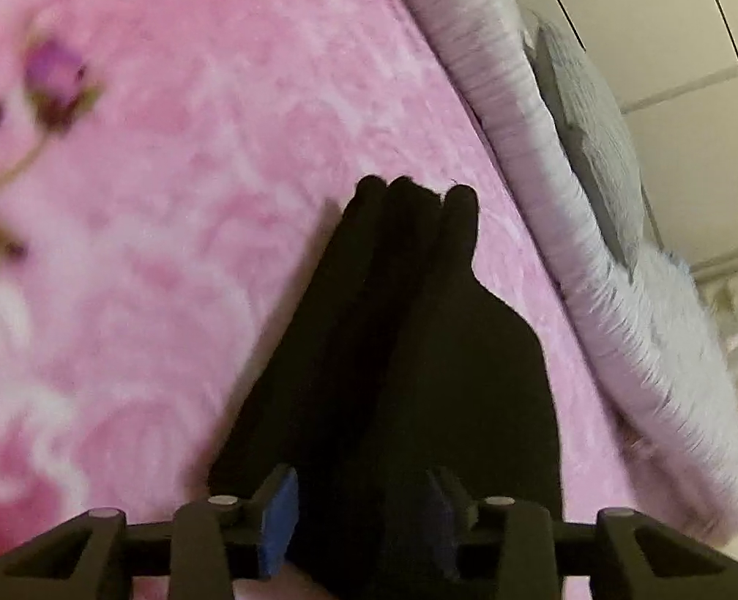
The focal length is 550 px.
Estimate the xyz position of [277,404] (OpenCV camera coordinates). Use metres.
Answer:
(-0.036, 0.040, 0.209)

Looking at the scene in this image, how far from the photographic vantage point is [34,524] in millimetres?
120

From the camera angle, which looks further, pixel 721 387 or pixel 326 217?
pixel 721 387

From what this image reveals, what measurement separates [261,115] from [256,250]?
98mm

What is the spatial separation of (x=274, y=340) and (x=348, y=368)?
0.035 m

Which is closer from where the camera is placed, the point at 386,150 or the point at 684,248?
the point at 386,150

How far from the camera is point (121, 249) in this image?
0.602 ft

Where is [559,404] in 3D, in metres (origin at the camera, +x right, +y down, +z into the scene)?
(0.264, 0.141, 0.715)

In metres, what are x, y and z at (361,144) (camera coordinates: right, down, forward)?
(-0.006, -0.123, 0.422)

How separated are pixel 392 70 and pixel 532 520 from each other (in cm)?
54.6

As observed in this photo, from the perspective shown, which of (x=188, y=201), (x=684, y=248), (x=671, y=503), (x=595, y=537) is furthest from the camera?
(x=684, y=248)

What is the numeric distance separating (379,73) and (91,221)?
41.1cm

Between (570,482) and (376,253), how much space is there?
20.95 inches

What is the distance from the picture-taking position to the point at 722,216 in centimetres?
216.1

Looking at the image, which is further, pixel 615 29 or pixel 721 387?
pixel 615 29

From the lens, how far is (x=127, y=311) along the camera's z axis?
0.177m

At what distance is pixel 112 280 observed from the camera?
176 mm

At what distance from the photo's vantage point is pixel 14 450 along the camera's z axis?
0.123 m

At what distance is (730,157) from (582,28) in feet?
2.889

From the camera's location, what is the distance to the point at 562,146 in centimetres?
81.7

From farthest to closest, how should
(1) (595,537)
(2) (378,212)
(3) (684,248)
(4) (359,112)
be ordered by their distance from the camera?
(3) (684,248) → (4) (359,112) → (2) (378,212) → (1) (595,537)

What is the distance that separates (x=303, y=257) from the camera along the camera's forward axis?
28.6 cm

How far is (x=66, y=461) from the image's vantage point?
137 mm
